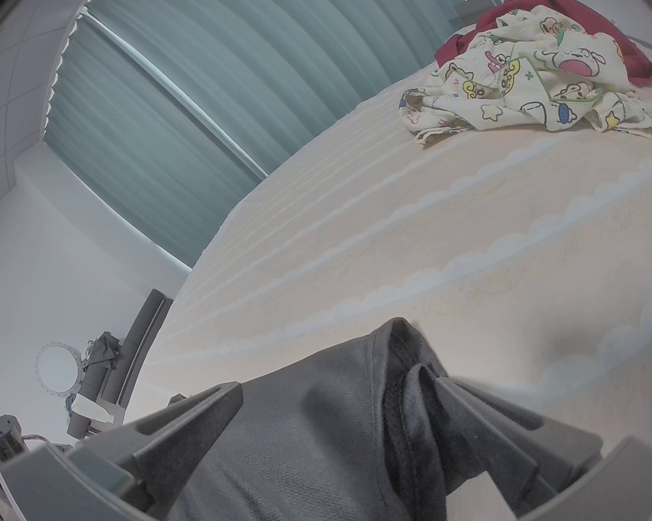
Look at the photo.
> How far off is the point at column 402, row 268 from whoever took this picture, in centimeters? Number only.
14.3
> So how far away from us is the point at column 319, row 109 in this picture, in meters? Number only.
1.187
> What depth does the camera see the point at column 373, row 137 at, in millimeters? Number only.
387
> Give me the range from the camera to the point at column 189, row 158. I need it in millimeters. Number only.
1400
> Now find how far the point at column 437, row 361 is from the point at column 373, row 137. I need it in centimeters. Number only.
42.3
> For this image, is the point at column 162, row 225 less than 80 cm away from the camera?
No
